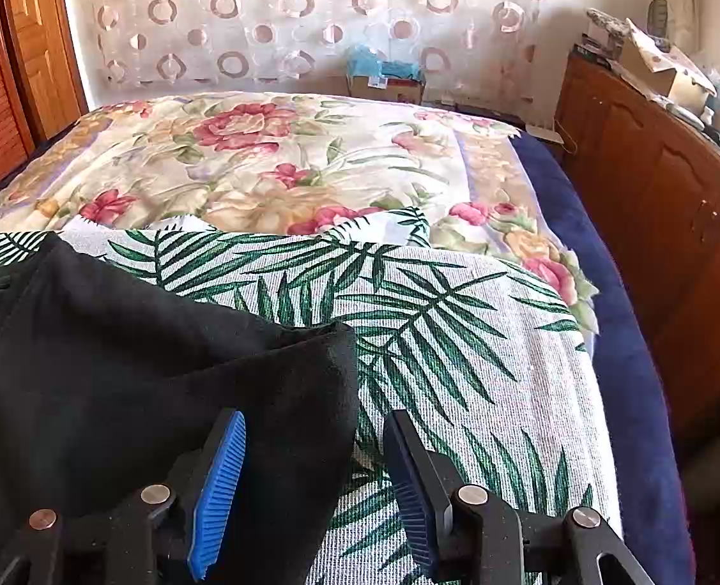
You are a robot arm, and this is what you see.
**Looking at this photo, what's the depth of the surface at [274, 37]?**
Roughly 1450 millimeters from the viewpoint.

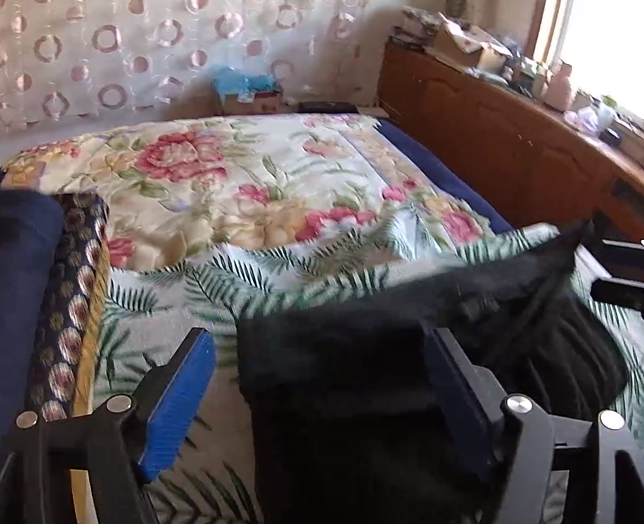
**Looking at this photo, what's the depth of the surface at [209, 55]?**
Roughly 1447 millimeters from the viewpoint.

